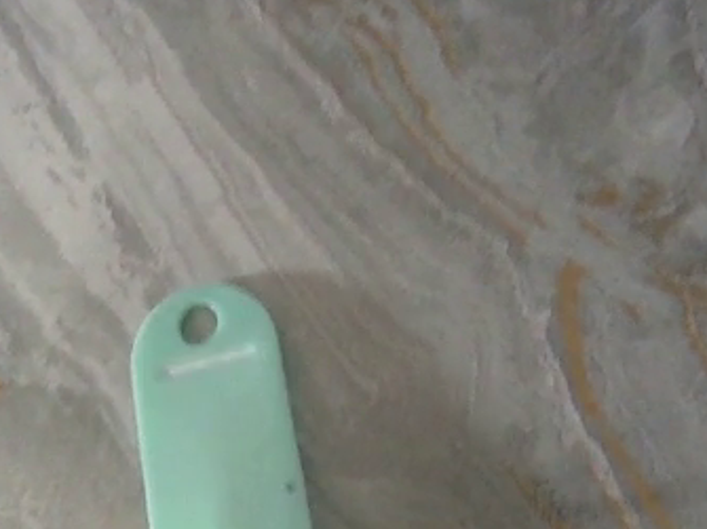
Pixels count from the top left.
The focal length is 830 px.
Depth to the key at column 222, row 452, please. 11.0 centimetres
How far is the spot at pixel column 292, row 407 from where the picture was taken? 11.6 centimetres
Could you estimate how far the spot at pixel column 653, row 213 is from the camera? 12.1 centimetres
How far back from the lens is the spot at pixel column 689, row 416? 11.3 centimetres
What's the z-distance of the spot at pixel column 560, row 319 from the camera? 11.7 centimetres
